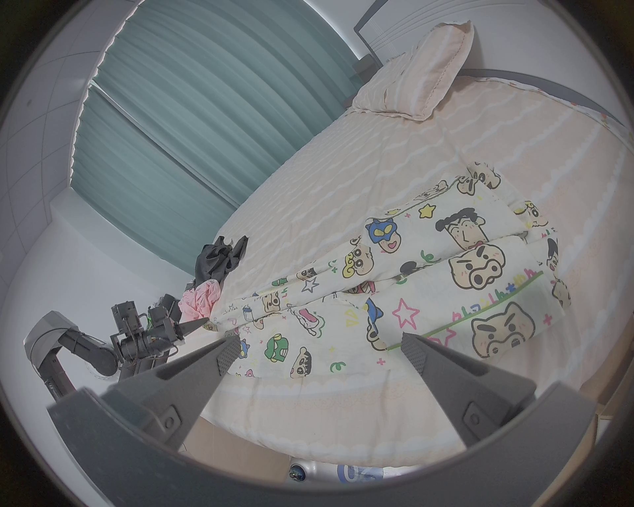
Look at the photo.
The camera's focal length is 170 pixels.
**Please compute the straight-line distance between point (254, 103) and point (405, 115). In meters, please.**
The 3D distance between point (254, 103) and point (405, 115) comes to 1.319 m.

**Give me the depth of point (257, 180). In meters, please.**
From the look of it, point (257, 180) is 1.531 m from the camera.

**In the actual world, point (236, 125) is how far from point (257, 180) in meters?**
Point (236, 125) and point (257, 180) sit about 0.546 m from each other.

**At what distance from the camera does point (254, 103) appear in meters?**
Point (254, 103) lies at roughly 1.065 m from the camera.

